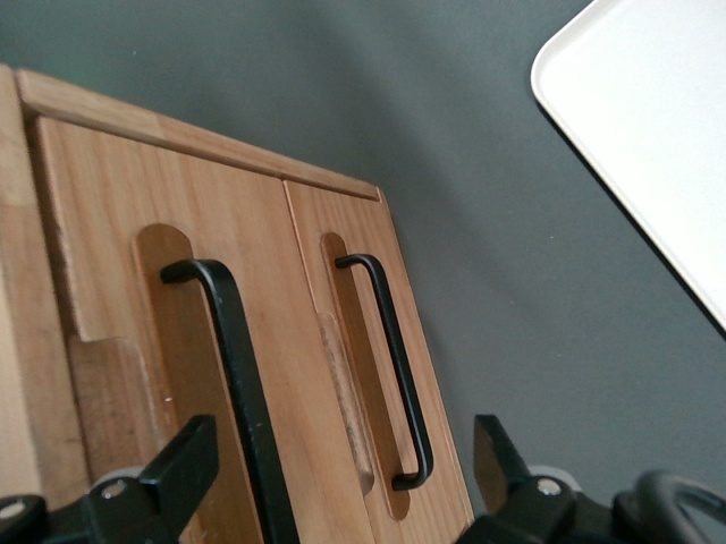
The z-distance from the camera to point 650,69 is 32.8 cm.
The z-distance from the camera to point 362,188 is 39.9 cm.
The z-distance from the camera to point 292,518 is 17.3 cm.
